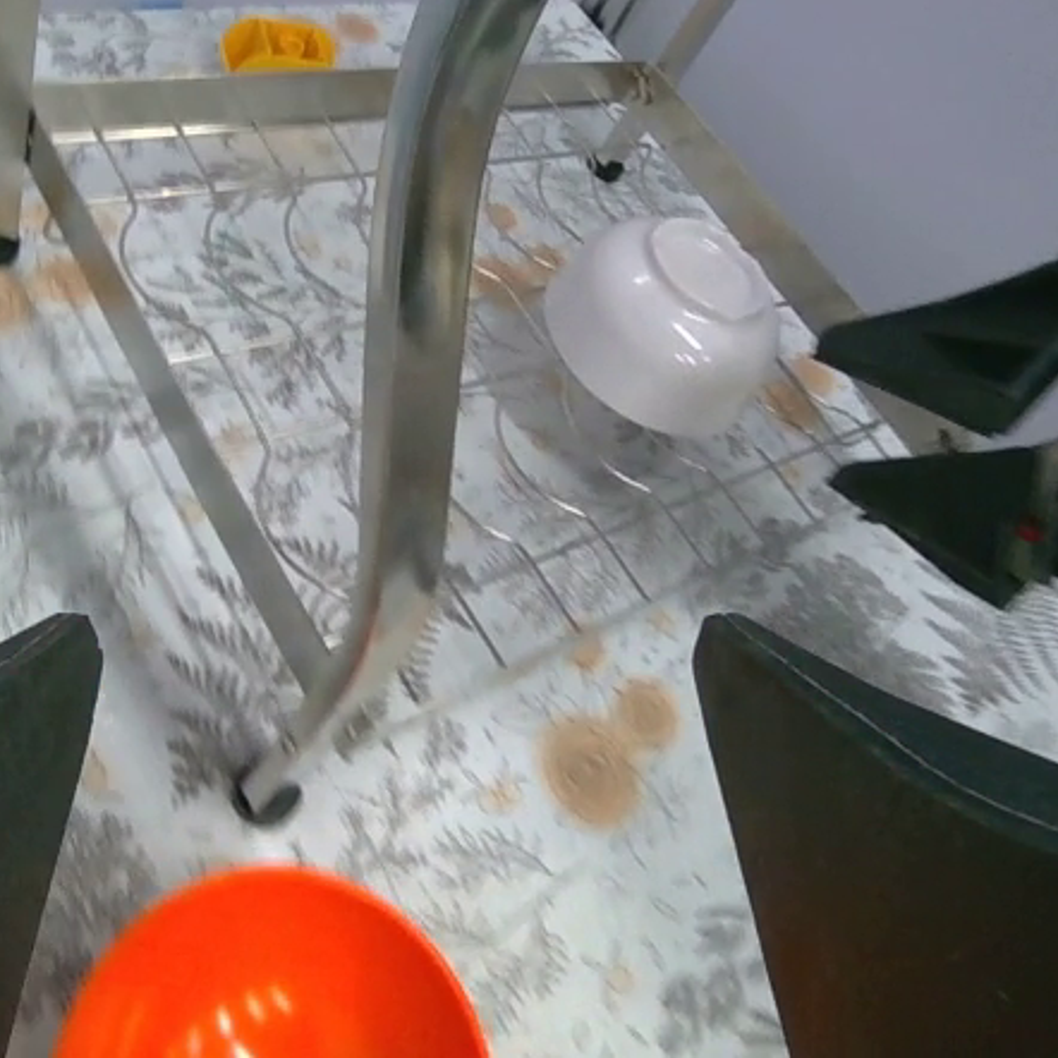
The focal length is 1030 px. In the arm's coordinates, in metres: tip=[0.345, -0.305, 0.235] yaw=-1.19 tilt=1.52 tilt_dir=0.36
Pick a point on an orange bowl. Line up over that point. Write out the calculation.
Orange bowl: at (274, 968)
Going straight down, the gripper lands at: (198, 890)
Error right in the picture ~ 0.025 m
Error up in the picture ~ -0.014 m
Picture right, in the arm's axes = (cos(yaw), sin(yaw)) = (cos(-1.19), sin(-1.19)) = (0.372, -0.928)
Picture up, in the arm's axes = (-sin(yaw), cos(yaw)) = (0.928, 0.372)
Move = error right * picture right + error up * picture up = 0.025 * (0.372, -0.928) + (-0.014) * (0.928, 0.372) = (-0.004, -0.028) m
New position = tip + move = (0.345, -0.305) + (-0.004, -0.028) = (0.341, -0.333) m
Distance to move = sqrt((-0.004)**2 + (-0.028)**2) = 0.028 m
Lined up already (within 0.02 m)? 0.028 >= 0.02, so no
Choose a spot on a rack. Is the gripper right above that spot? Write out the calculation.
Rack: at (317, 166)
Going straight down, the gripper lands at: (198, 890)
Error right in the picture ~ 0.026 m
Error up in the picture ~ 0.394 m
Picture right, in the arm's axes = (cos(yaw), sin(yaw)) = (cos(-1.19), sin(-1.19)) = (0.372, -0.928)
Picture up, in the arm's axes = (-sin(yaw), cos(yaw)) = (0.928, 0.372)
Move = error right * picture right + error up * picture up = 0.026 * (0.372, -0.928) + 0.394 * (0.928, 0.372) = (0.375, 0.122) m
New position = tip + move = (0.345, -0.305) + (0.375, 0.122) = (0.720, -0.183) m
Distance to move = sqrt(0.375**2 + 0.122**2) = 0.394 m
Lined up (within 0.02 m)? 0.394 >= 0.02, so no
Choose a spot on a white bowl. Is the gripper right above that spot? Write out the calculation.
White bowl: at (661, 298)
Going straight down, the gripper lands at: (198, 890)
Error right in the picture ~ 0.160 m
Error up in the picture ~ 0.254 m
Picture right, in the arm's axes = (cos(yaw), sin(yaw)) = (cos(-1.19), sin(-1.19)) = (0.372, -0.928)
Picture up, in the arm's axes = (-sin(yaw), cos(yaw)) = (0.928, 0.372)
Move = error right * picture right + error up * picture up = 0.160 * (0.372, -0.928) + 0.254 * (0.928, 0.372) = (0.295, -0.054) m
New position = tip + move = (0.345, -0.305) + (0.295, -0.054) = (0.640, -0.359) m
Distance to move = sqrt(0.295**2 + (-0.054)**2) = 0.300 m
Lined up (within 0.02 m)? 0.300 >= 0.02, so no
